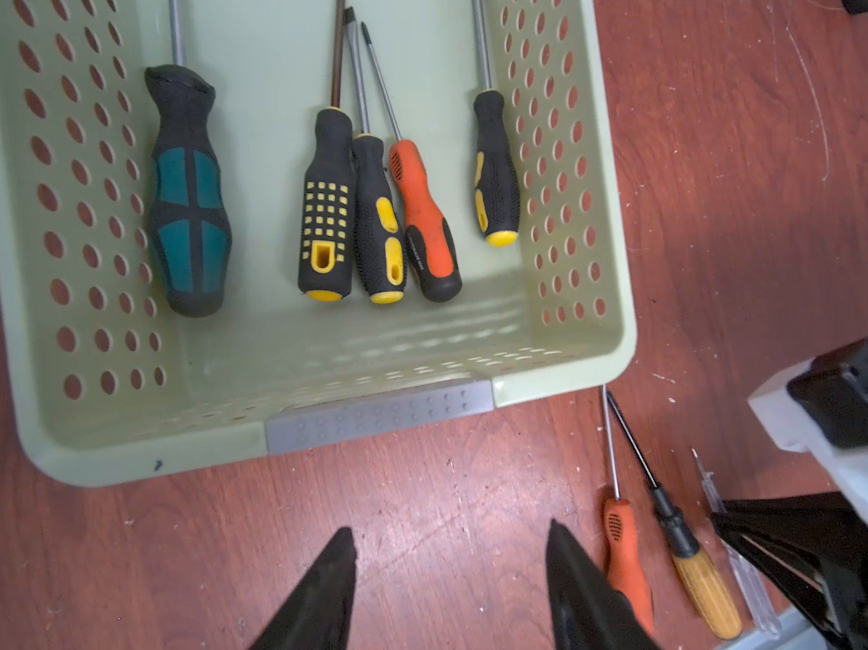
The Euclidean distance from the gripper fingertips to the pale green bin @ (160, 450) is 9.6 cm.
